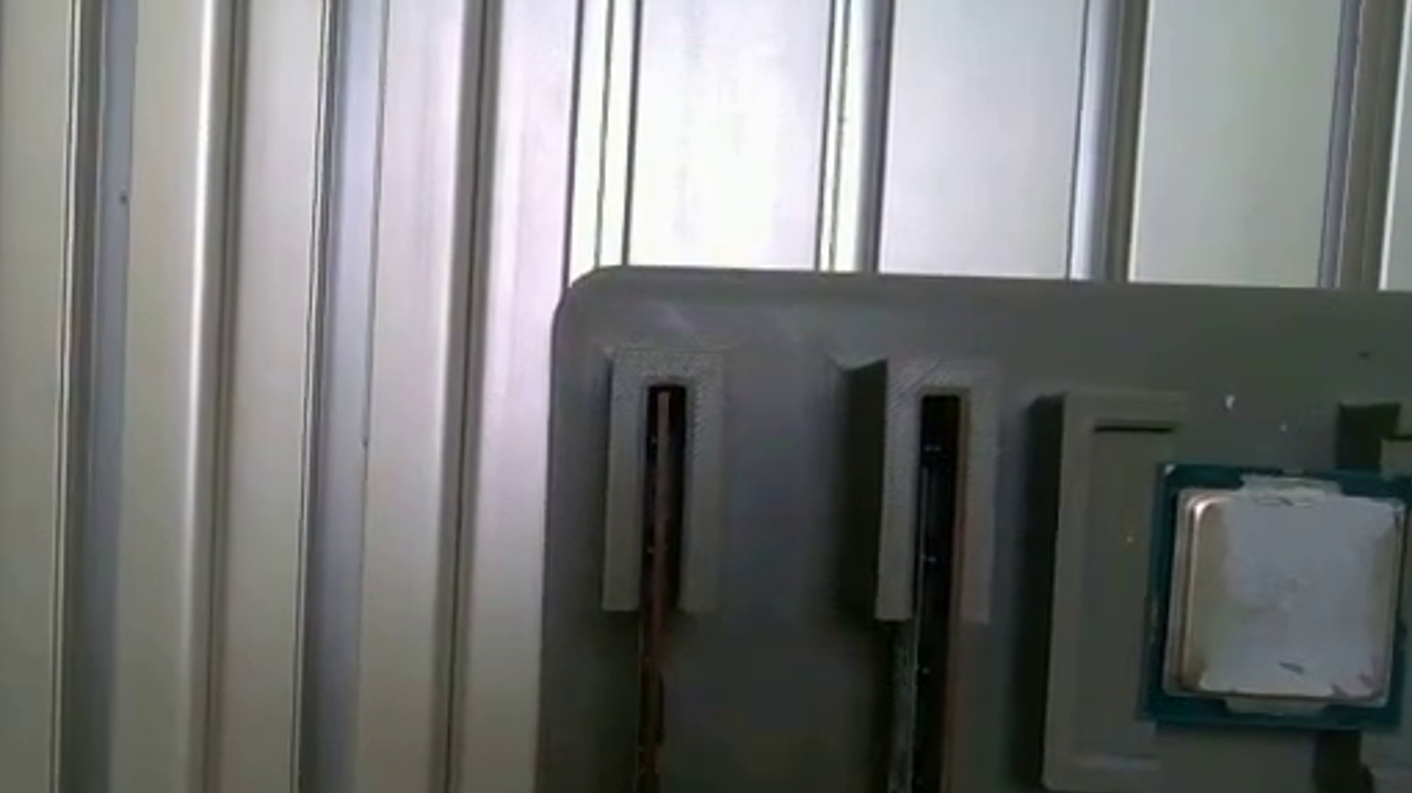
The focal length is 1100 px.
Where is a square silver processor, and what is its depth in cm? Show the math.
Location: (1286, 565)
Edge pixels: (1173, 581), (1396, 600)
Apparent size = sqrt((1396 - 1173)**2 + (600 - 581)**2) = 224 px
Actual size ~ 3.2 cm
Distance = focal length * actual size / apparent size = 1100 * 3.2 / 224 = 15.7 cm
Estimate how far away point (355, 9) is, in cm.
17.1
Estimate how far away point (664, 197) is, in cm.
17.0
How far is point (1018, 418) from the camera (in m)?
0.161
